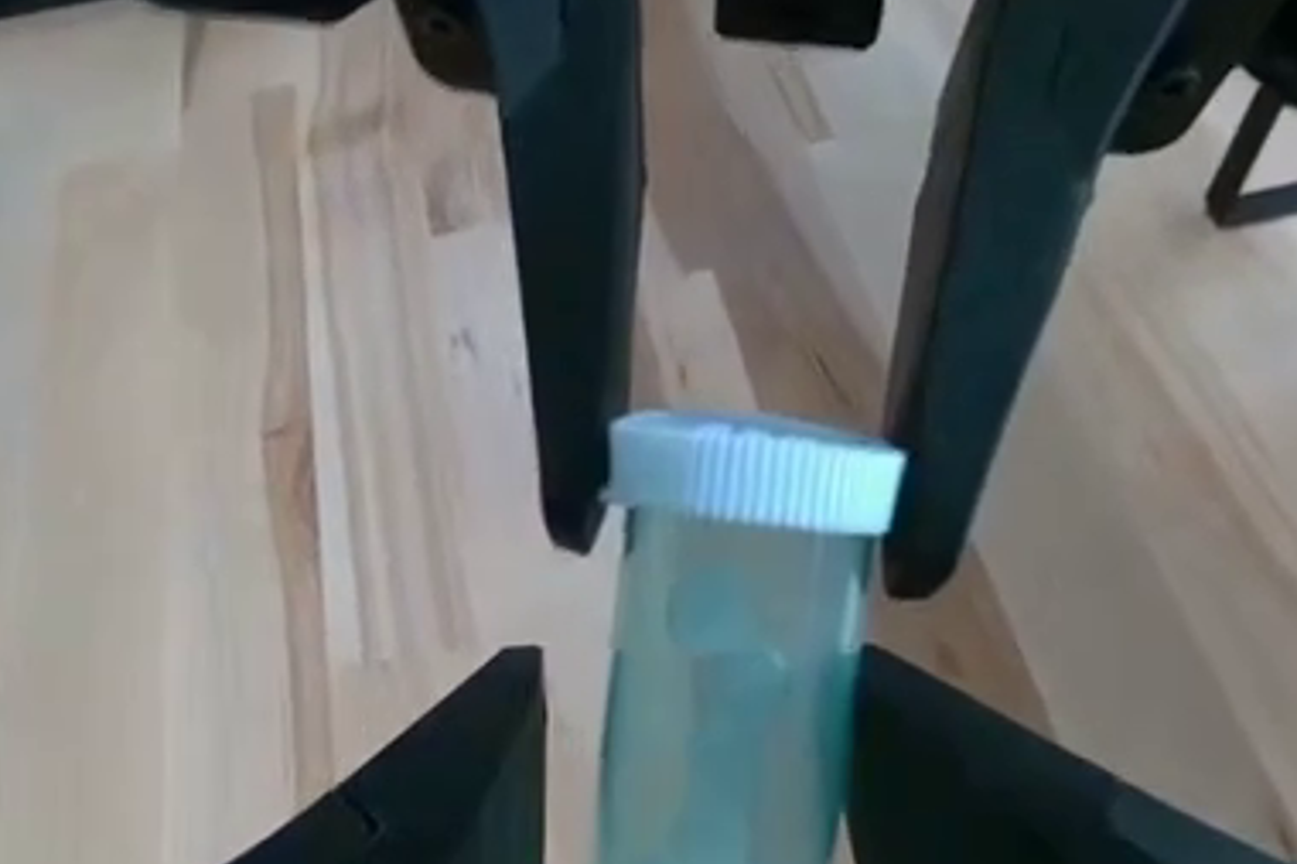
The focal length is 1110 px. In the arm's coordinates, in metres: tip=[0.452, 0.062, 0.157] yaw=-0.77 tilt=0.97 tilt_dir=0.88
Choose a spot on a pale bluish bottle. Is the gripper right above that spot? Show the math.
Pale bluish bottle: pixel (725, 735)
Spot straight below the gripper: (709, 685)
Gap right in the image ≈ 0.001 m
Gap up in the image ≈ -0.010 m
Image right, in the arm's axes = (cos(yaw), sin(yaw)) = (cos(-0.77), sin(-0.77)) = (0.718, -0.696)
Image up, in the arm's axes = (-sin(yaw), cos(yaw)) = (0.696, 0.718)
Move = gap right · image right + gap up · image up = 0.001 · (0.718, -0.696) + (-0.010) · (0.696, 0.718) = (-0.006, -0.008) m
Goal = tip + move = (0.452, 0.062) + (-0.006, -0.008) = (0.446, 0.054) m
Length of the move = √((-0.006)² + (-0.008)²) = 0.010 m
Lined up (within 0.02 m)? 0.010 < 0.02, so yes
